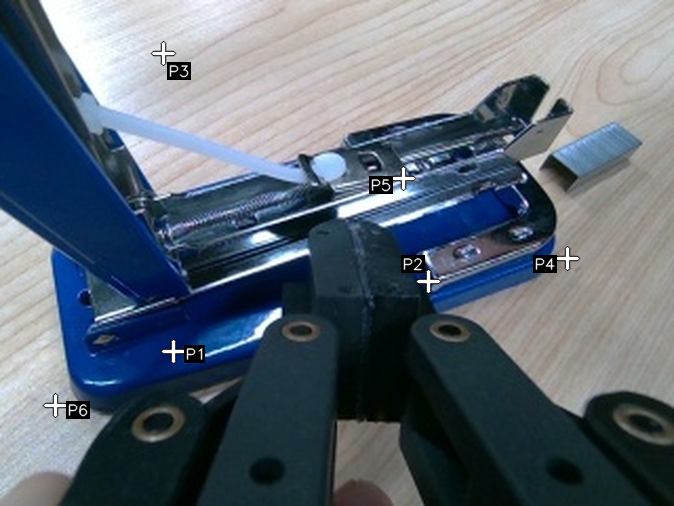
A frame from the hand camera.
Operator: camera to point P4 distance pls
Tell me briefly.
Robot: Its depth is about 0.143 meters.
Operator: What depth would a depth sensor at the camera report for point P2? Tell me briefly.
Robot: Around 0.115 meters.
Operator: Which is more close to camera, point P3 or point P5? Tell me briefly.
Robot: It looks like point P5 is nearer.
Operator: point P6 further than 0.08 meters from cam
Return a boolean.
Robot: True
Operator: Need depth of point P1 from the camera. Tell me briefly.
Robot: The camera is 0.098 meters from point P1.
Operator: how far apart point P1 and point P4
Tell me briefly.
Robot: Looks like 0.116 meters.
